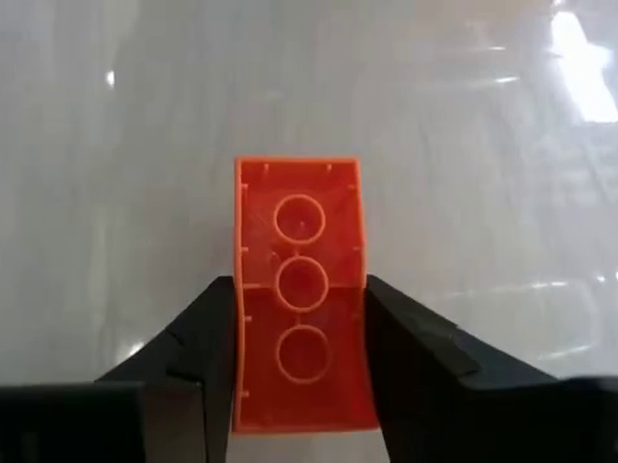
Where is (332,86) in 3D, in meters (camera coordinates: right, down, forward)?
(0.008, -0.052, 0.150)

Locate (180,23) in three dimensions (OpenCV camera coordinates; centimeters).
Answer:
(-4.7, -7.6, 14.6)

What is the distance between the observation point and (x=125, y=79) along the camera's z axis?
0.444 feet

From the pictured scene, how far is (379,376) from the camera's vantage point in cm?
8.9

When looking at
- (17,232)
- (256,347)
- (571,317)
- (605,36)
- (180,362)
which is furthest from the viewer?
(605,36)

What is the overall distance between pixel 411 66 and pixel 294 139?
57mm

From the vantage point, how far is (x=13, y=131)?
0.12m

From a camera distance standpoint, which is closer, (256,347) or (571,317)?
(256,347)

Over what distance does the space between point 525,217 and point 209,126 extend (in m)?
0.11

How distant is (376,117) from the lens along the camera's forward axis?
0.15 m

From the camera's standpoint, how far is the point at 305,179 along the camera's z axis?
10.6 centimetres

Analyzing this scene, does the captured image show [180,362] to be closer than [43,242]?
Yes

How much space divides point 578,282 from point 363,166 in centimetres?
8.0

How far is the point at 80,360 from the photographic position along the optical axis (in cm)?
10.7

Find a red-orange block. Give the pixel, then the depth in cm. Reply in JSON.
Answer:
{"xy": [300, 295], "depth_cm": 9.8}

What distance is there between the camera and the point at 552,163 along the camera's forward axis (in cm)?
15.9

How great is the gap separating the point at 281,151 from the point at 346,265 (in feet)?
0.18

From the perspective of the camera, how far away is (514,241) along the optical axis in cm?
14.6
